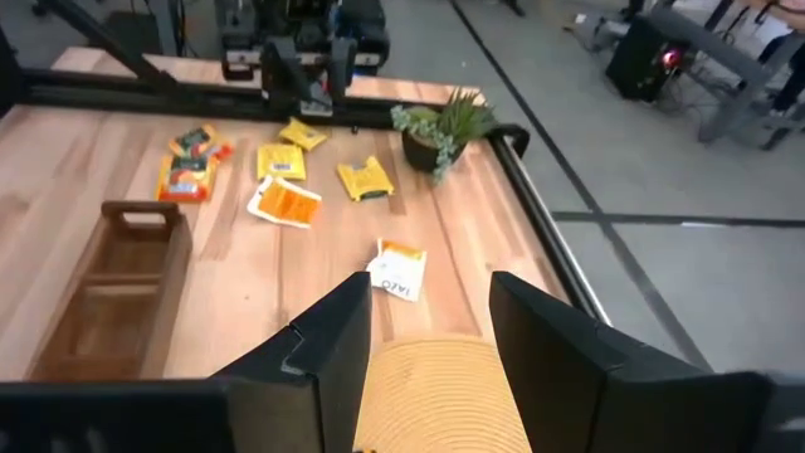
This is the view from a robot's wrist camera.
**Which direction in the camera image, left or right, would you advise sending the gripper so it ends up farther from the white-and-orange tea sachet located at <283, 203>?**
Right

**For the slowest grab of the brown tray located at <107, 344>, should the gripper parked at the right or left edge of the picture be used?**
Right

